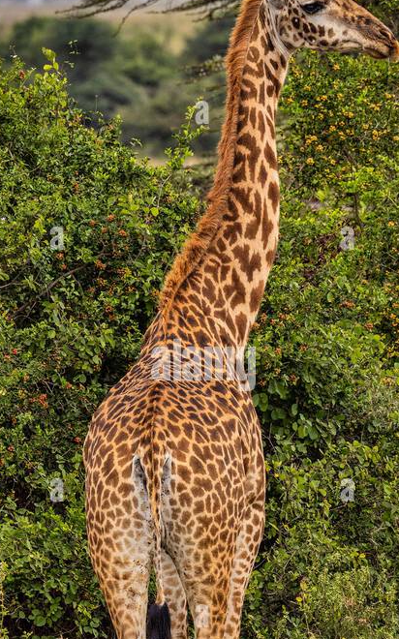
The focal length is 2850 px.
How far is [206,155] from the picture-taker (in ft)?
124

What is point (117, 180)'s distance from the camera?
19025 millimetres

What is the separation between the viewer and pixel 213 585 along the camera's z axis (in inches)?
489

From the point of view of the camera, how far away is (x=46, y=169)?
19325 mm

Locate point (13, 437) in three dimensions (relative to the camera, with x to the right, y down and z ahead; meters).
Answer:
(-1.10, 0.69, 16.74)

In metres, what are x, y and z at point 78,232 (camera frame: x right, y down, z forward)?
(-0.76, -0.55, 18.01)

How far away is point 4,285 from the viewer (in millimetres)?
18378

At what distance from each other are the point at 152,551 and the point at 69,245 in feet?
19.5

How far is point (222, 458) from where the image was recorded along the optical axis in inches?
495

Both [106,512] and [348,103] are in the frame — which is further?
[348,103]

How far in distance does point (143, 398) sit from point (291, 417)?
18.1 feet

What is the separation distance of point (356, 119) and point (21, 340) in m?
7.65

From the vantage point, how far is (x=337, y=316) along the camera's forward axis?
19150 mm

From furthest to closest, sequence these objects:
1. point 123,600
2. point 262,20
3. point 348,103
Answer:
1. point 348,103
2. point 262,20
3. point 123,600

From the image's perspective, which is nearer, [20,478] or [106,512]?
[106,512]

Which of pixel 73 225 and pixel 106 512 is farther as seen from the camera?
pixel 73 225

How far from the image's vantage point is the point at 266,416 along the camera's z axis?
59.4ft

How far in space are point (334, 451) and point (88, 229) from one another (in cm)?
209

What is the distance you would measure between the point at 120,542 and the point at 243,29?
4.18 metres

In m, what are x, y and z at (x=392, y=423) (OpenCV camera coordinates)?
(1.27, 0.68, 18.66)

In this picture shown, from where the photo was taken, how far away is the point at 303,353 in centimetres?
1775

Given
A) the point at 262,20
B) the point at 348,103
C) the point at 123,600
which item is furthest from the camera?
the point at 348,103

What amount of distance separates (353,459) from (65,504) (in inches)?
86.6
